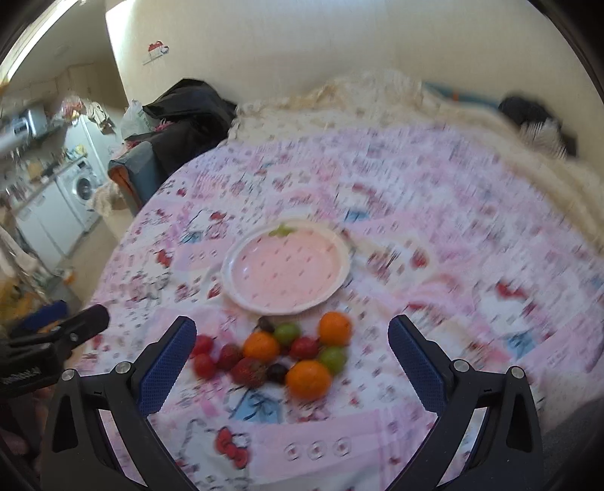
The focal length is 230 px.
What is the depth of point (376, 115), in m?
1.01
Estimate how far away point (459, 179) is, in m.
0.45
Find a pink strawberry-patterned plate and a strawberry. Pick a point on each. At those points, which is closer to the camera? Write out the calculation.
Pink strawberry-patterned plate: pixel (288, 266), depth: about 37.8 cm
Strawberry: pixel (248, 372), depth: about 21.3 cm
Depths: 21.3 < 37.8
Closer: strawberry
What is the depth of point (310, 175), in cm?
57.3
